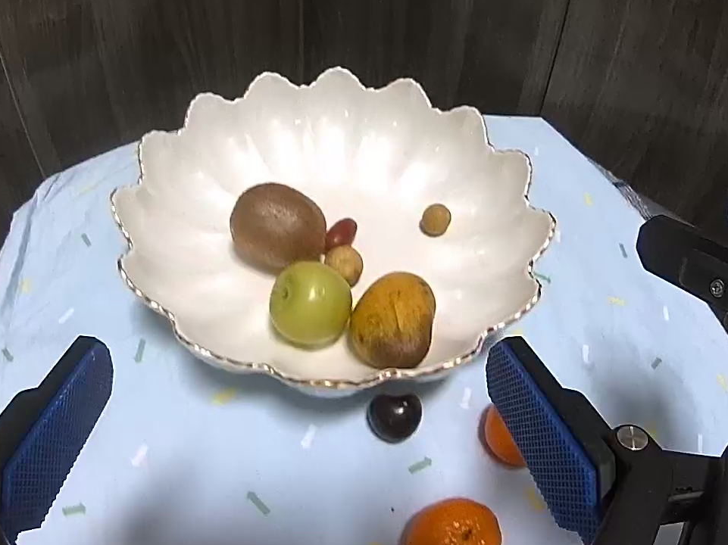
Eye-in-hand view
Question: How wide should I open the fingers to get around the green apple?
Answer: ~1.8 in

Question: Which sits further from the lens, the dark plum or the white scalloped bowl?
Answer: The white scalloped bowl

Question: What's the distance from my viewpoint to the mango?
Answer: ~9.4 in

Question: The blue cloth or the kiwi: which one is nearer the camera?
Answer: The blue cloth

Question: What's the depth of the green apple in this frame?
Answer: ~9.9 in

